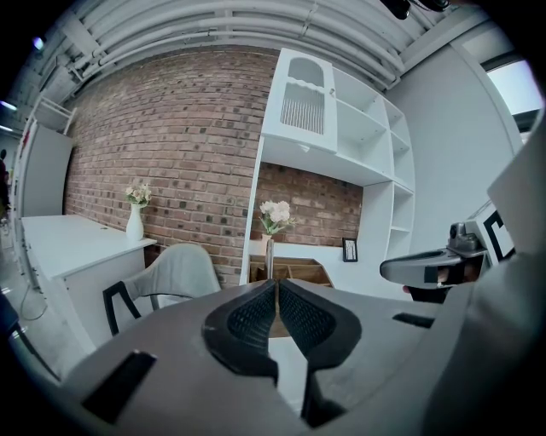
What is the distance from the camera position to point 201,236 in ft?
2.251

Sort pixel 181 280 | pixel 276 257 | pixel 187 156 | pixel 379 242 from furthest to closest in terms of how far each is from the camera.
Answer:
pixel 187 156, pixel 379 242, pixel 181 280, pixel 276 257

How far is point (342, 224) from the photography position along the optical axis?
2.725 ft

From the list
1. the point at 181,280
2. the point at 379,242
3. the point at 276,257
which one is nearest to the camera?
the point at 276,257

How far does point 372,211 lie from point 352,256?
30.7 cm

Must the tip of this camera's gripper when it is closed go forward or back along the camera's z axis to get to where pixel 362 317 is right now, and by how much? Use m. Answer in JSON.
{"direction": "back", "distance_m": 0.068}

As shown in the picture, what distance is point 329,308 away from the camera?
0.181 feet

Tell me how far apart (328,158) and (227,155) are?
0.548 meters

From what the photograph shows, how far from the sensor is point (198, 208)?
0.676 m

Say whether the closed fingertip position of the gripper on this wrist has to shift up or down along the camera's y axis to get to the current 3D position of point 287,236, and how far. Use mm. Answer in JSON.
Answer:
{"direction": "down", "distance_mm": 64}

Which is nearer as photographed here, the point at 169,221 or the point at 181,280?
the point at 181,280

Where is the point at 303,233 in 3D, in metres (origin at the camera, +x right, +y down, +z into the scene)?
(0.181, 0.105, 0.785)

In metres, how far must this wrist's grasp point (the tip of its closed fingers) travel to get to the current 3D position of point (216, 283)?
0.582

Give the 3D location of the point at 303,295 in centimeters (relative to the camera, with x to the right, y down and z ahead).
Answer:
(1.9, 5.2, 7.7)

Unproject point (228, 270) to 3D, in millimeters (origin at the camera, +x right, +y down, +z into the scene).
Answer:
(-276, 322, 717)

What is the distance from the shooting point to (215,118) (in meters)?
0.657

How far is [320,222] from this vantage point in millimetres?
801

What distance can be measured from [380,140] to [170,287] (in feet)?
4.748

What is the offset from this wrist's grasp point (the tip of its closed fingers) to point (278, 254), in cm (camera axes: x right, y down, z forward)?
(1.6, 15.4, 58.7)

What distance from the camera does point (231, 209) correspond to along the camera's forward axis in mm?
708

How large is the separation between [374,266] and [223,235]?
2.886 ft

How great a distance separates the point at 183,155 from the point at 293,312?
907mm

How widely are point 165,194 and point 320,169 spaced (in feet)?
2.972

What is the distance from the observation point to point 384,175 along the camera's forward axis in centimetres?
51.8

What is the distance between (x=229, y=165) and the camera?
69.3 cm
